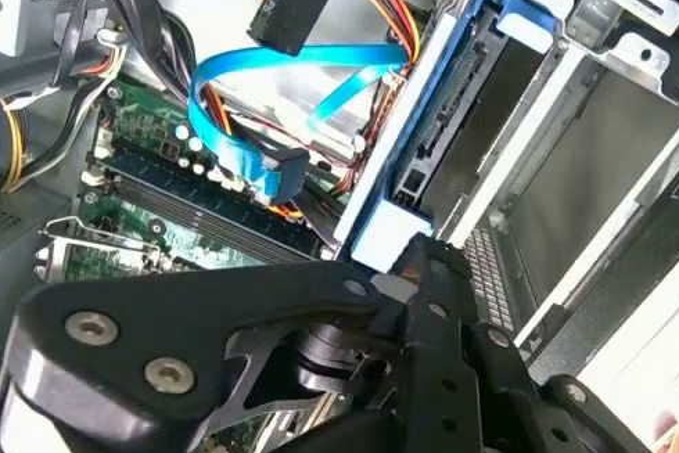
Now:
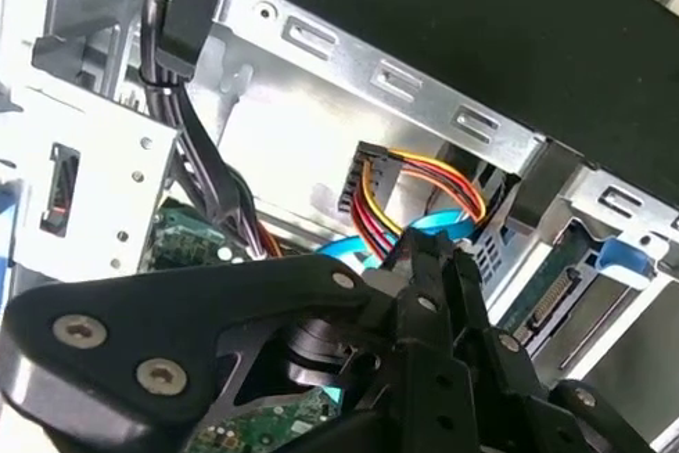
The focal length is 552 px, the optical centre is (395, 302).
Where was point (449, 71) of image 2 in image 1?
out of view
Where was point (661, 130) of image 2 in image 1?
out of view
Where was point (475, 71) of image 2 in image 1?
out of view
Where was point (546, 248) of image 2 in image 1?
[450, 21]
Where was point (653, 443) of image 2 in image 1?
[578, 260]
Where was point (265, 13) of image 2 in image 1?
out of view
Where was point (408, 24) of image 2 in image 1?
out of view
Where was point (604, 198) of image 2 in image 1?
out of view
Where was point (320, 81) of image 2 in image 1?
out of view
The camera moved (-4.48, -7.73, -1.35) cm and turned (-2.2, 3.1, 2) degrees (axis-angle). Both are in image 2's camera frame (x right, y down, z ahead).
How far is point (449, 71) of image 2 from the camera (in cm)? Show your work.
In image 1: out of view, so can't triangulate
Depth by eye ≈ 12.4 cm
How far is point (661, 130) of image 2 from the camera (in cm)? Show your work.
In image 1: out of view, so can't triangulate
Depth by eye ≈ 13.3 cm
